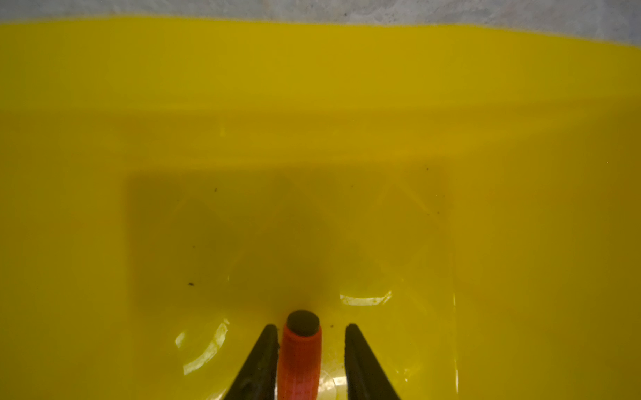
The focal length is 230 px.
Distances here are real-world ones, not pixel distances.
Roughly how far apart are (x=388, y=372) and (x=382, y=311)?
0.101 feet

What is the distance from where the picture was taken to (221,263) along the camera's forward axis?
11.0cm

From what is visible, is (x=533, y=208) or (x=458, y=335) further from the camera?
(x=458, y=335)

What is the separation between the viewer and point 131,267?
101 millimetres

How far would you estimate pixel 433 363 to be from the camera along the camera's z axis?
0.127m

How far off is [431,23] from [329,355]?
171 millimetres

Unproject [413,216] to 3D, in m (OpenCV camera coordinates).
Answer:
(0.047, 0.008, 0.122)

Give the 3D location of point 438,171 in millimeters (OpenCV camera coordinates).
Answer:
(60, -13, 121)

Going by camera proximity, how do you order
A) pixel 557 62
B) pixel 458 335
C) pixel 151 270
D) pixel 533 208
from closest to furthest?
pixel 557 62 → pixel 533 208 → pixel 151 270 → pixel 458 335

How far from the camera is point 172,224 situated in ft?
0.345

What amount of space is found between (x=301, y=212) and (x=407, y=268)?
0.061m

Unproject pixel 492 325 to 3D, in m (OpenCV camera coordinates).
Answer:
(0.075, 0.051, 0.104)

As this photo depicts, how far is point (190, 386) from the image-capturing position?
0.110 m

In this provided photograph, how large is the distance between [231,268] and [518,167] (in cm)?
12.3

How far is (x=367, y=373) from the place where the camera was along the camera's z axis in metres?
0.067

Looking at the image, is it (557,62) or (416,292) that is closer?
(557,62)

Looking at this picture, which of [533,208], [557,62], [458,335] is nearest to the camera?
[557,62]

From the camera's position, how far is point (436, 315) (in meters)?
0.126

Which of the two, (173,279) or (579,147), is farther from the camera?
(173,279)

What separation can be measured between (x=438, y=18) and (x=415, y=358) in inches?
6.68

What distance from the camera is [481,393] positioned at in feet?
0.366

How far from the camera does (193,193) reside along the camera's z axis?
0.106 m
